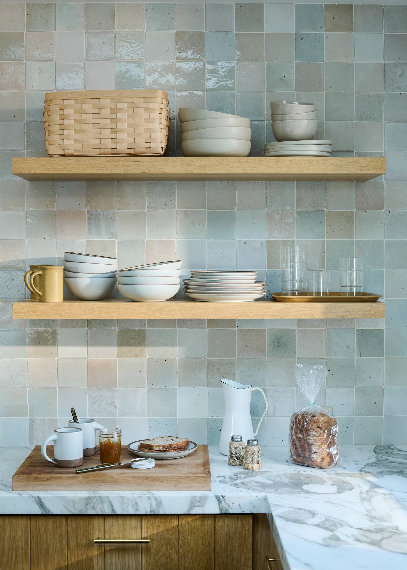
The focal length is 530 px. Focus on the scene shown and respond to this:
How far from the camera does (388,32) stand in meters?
2.01

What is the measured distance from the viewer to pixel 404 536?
4.25ft

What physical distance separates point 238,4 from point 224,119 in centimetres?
56

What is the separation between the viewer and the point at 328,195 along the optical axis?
2.03 metres

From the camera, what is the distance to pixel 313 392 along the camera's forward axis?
1.85 metres

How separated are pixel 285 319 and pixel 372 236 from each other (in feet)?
1.50

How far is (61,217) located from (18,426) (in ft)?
2.65

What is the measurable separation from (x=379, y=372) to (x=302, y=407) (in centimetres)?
32

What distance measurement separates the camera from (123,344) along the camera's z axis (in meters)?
2.02

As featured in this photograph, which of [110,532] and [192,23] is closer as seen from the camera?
[110,532]

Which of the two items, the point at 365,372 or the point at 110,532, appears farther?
the point at 365,372

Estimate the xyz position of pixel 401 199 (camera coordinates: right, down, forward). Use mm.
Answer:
(752, -323, 2022)

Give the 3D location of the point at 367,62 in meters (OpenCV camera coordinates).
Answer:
(0.61, -0.84, 2.01)

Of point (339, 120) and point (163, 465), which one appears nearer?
point (163, 465)

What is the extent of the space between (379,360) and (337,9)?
1333 millimetres

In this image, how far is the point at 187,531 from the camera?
1555 millimetres

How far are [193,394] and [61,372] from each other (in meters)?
0.51

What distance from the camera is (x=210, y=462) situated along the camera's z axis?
1.82 metres

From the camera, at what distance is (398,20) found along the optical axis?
201 cm

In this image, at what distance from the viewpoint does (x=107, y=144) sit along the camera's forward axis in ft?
5.75

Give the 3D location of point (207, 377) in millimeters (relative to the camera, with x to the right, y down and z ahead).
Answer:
(16, 352, 2021)
